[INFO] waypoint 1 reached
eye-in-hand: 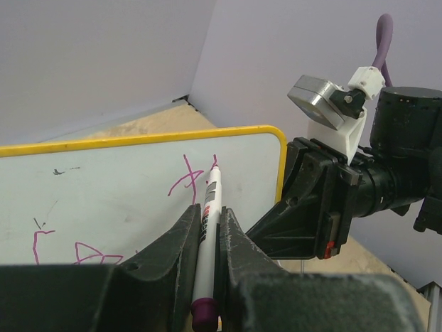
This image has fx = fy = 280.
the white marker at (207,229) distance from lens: 4.8 inches.
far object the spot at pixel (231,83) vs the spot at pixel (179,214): The spot at pixel (231,83).
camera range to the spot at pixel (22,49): 16.0 inches.
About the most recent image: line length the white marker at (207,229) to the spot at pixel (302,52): 21.3 inches.
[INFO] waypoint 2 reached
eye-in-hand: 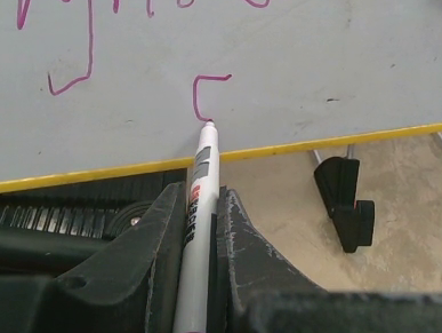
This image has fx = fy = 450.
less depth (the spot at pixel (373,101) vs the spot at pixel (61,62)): The spot at pixel (61,62).
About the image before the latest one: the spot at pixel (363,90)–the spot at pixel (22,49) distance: 18.0 inches.
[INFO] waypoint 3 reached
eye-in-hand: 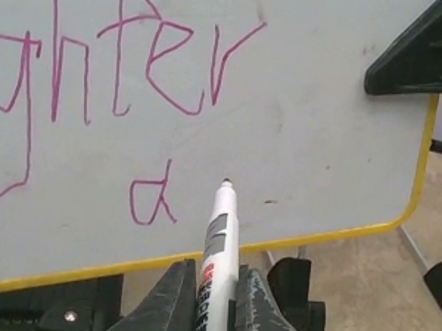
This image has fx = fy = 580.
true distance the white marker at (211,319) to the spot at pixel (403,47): 7.8 inches.
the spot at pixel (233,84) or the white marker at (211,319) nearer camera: The white marker at (211,319).
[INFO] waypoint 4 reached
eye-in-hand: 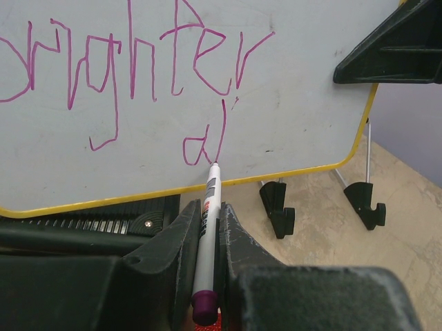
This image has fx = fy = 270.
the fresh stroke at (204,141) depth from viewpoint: 7.7 inches.
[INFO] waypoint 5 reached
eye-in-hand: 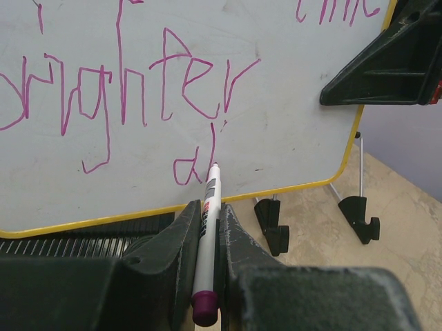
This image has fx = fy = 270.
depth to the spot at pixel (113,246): 8.1 inches.
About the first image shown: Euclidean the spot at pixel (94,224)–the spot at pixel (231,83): 22.9 inches.
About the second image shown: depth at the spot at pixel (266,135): 8.7 inches.
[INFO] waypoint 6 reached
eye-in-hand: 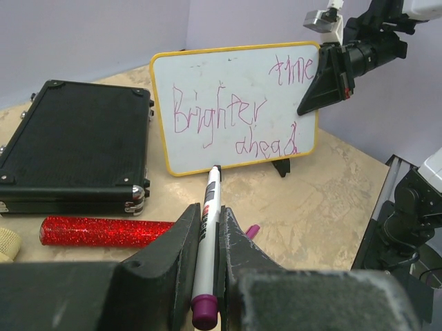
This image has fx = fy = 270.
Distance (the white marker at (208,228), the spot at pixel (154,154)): 17.0 inches.
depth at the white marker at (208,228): 5.0 inches.
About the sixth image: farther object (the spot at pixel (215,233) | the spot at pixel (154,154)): The spot at pixel (154,154).
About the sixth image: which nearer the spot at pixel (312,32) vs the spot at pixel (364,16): The spot at pixel (364,16).
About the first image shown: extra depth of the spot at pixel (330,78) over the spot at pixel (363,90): 13.8 inches.
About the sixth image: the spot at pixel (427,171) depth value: 15.5 inches.
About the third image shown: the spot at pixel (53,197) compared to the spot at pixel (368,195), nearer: The spot at pixel (53,197).
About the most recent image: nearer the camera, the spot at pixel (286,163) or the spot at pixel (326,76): The spot at pixel (326,76).
